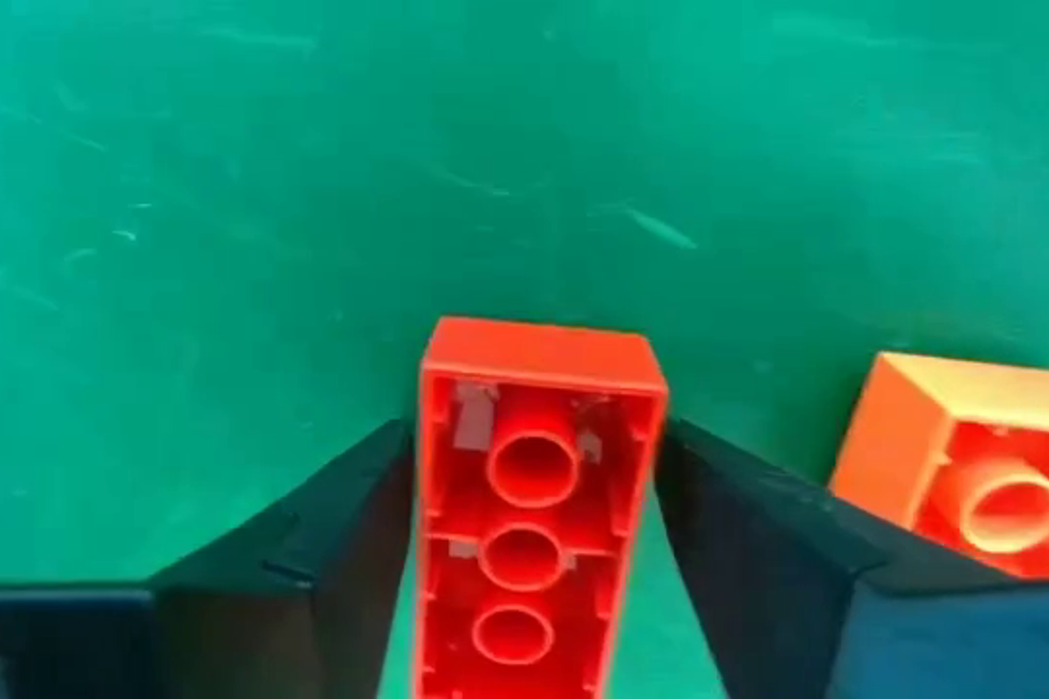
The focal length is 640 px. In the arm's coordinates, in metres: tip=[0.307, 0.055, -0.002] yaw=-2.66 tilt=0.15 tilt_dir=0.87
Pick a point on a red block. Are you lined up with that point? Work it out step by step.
Red block: pixel (529, 525)
Where the gripper would land: (550, 457)
Offset right in the picture ≈ -0.002 m
Offset up in the picture ≈ -0.001 m
Picture right, in the arm's axes = (cos(yaw), sin(yaw)) = (cos(-2.66), sin(-2.66)) = (-0.886, -0.463)
Picture up, in the arm's axes = (-sin(yaw), cos(yaw)) = (0.463, -0.886)
Move = offset right × picture right + offset up × picture up = -0.002 × (-0.886, -0.463) + (-0.001) × (0.463, -0.886) = (0.001, 0.002) m
Goal = tip + move = (0.307, 0.055) + (0.001, 0.002) = (0.308, 0.057) m
Distance to move = √(0.001² + 0.002²) = 0.002 m
Lined up (within 0.02 m)? 0.002 < 0.02, so yes
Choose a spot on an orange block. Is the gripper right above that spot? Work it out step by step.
Orange block: pixel (964, 476)
Where the gripper would land: (550, 457)
Offset right in the picture ≈ 0.062 m
Offset up in the picture ≈ 0.007 m (as if seen from straight overhead; perspective puts the point's pixel below the landing spot)
Picture right, in the arm's axes = (cos(yaw), sin(yaw)) = (cos(-2.66), sin(-2.66)) = (-0.886, -0.463)
Picture up, in the arm's axes = (-sin(yaw), cos(yaw)) = (0.463, -0.886)
Move = offset right × picture right + offset up × picture up = 0.062 × (-0.886, -0.463) + 0.007 × (0.463, -0.886) = (-0.052, -0.035) m
Goal = tip + move = (0.307, 0.055) + (-0.052, -0.035) = (0.255, 0.020) m
Distance to move = √((-0.052)² + (-0.035)²) = 0.063 m
Lined up (within 0.02 m)? 0.063 ≥ 0.02, so no
